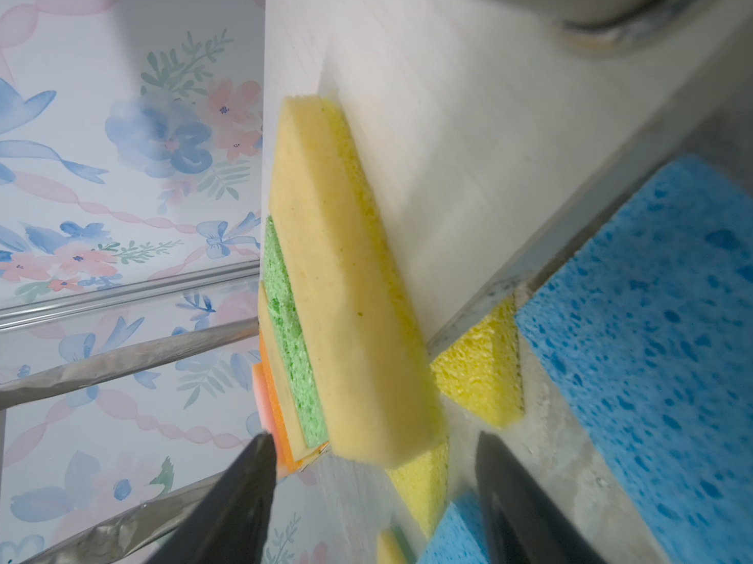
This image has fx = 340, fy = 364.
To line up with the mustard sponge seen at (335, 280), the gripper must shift left.
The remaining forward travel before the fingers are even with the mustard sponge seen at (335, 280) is 0.04 m.
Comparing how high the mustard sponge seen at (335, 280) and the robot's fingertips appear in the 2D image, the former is higher.
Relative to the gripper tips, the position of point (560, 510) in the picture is lower.
